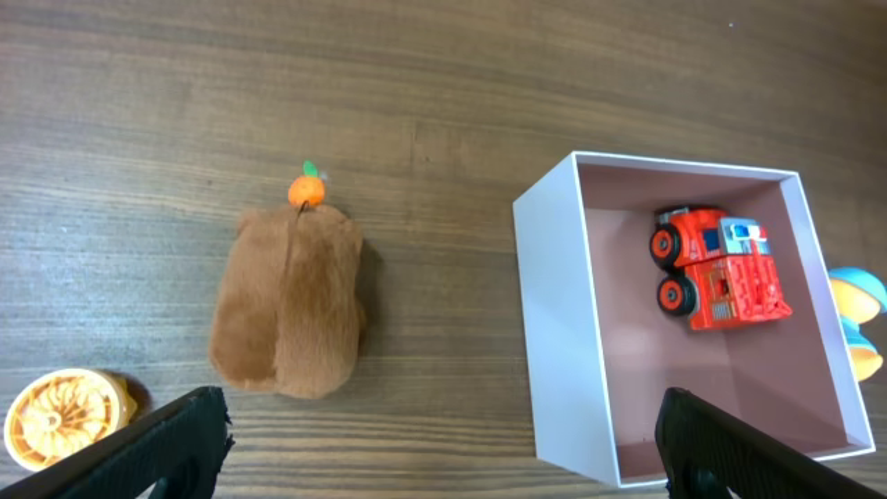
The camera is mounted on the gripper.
What is the remaining forward travel for the fingers to reach the brown plush seen at [287, 319]? (in mm) Answer in a sentence. The fingertips would draw level with the brown plush seen at [287, 319] after a forward move of 105 mm.
Measure the sideways offset of the brown plush seen at [287, 319] from the jaws. (in mm) Answer in a sentence. The left-right offset of the brown plush seen at [287, 319] with respect to the end effector is 73 mm to the left.
